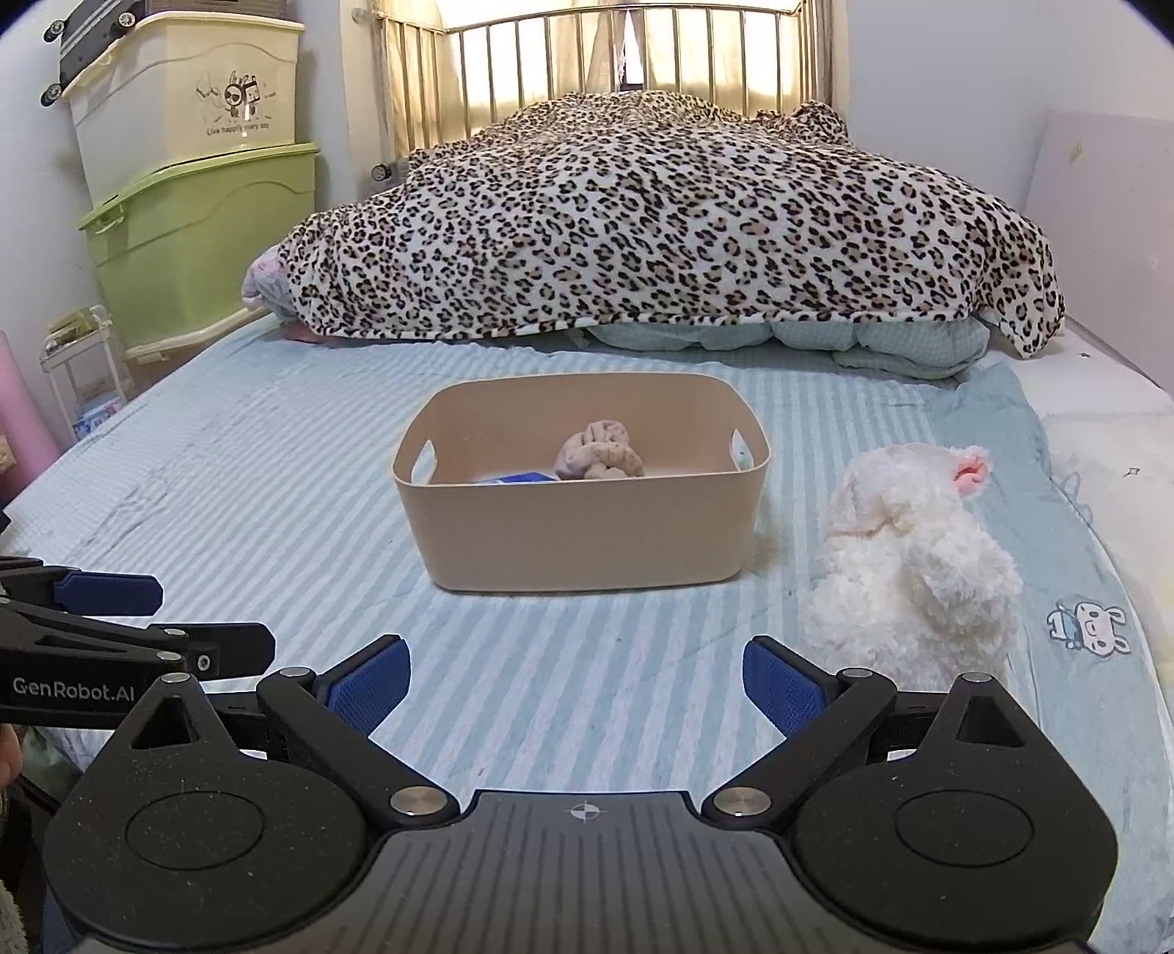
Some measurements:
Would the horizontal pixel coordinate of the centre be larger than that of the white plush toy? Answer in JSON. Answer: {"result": "no"}
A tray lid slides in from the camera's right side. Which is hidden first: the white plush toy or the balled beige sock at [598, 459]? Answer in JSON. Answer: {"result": "the white plush toy"}
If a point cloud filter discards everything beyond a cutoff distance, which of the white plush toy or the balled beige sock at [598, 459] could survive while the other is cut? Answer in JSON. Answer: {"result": "the white plush toy"}
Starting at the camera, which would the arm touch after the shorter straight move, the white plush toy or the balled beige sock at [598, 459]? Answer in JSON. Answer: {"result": "the white plush toy"}
